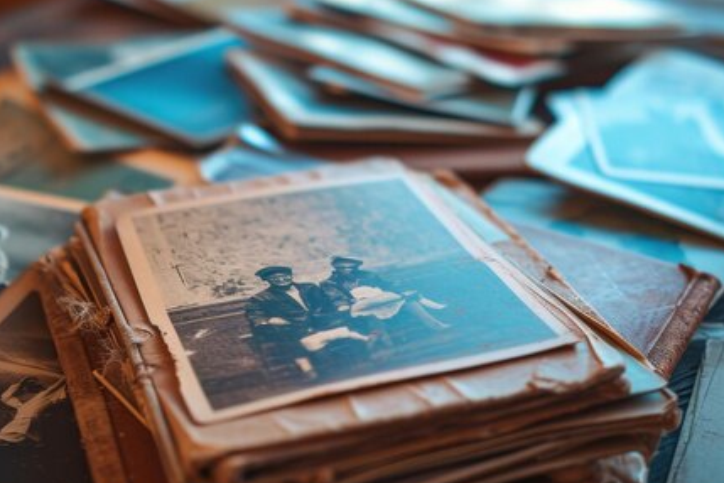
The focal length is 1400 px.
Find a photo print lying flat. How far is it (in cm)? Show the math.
Position in the image: (324, 293)
Edges: (139, 286), (571, 336)
Size in pixels = √((571 - 139)² + (336 - 286)²) = 435 px
True size ≈ 12.7 cm
Distance from the camera = focal length · true size / size in pixels = 1400 · 12.7 / 435 = 40.9 cm
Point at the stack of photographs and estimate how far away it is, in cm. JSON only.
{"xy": [696, 146], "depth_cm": 55.7}
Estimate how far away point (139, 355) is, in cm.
38.5
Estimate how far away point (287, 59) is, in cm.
63.5
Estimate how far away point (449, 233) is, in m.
0.44
